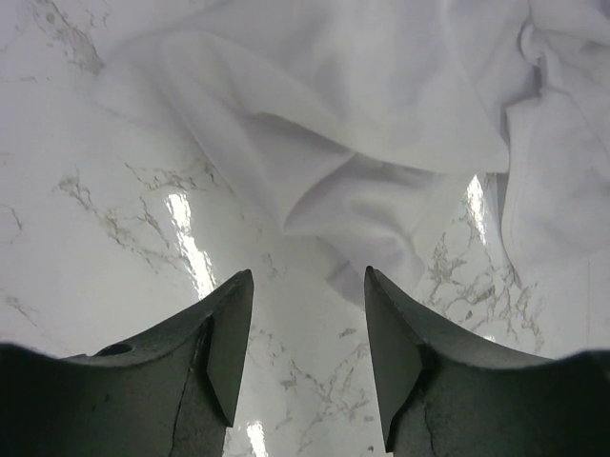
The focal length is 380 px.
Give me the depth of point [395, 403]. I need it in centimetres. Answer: 9.6
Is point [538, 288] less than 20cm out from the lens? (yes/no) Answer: No.
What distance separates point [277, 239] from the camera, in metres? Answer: 0.269
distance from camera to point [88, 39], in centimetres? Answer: 21.3
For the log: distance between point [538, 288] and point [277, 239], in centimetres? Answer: 24.6
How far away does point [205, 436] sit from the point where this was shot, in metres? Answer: 0.085
